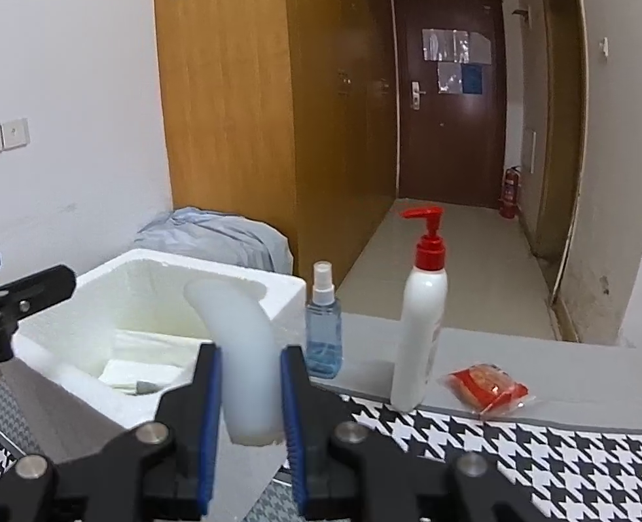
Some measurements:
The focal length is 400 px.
Prompt: Hey, which is nearer the camera, the pump bottle at (420, 325) or the bent white foam tube at (243, 364)?
(A) the bent white foam tube
(B) the pump bottle
Response: (A)

Prompt: Hey, which is nearer the camera, the checked cloth at (544, 456) or the red packet at (489, 387)?
(A) the checked cloth
(B) the red packet
Response: (A)

Prompt: Hey, which is nearer the camera, the foam box at (145, 325) or point (459, 85)?
(A) the foam box at (145, 325)
(B) point (459, 85)
Response: (A)

Prompt: Hey, which is nearer the camera, point (163, 107) or point (327, 195)?
(A) point (163, 107)
(B) point (327, 195)
Response: (A)

